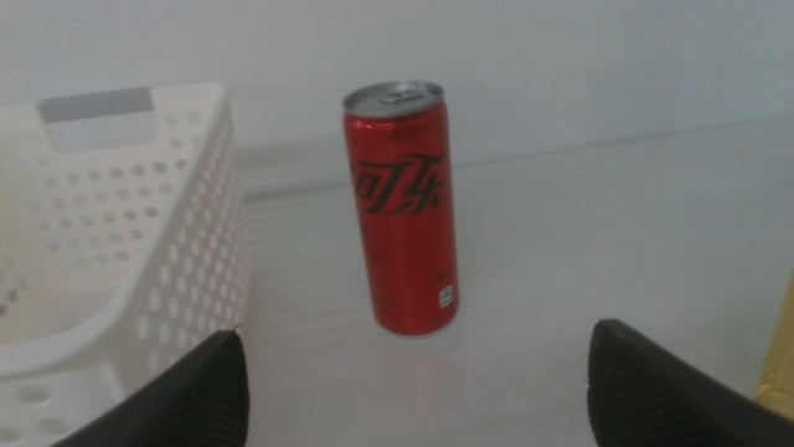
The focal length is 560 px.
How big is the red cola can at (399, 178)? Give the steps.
True span ≈ 15.1 cm
Edges: (393, 82), (410, 334)
Span in pixels = √((410 − 393)² + (334 − 82)²) = 253 px
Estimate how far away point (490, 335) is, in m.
0.352
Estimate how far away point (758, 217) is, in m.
0.437
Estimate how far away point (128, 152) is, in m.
0.392
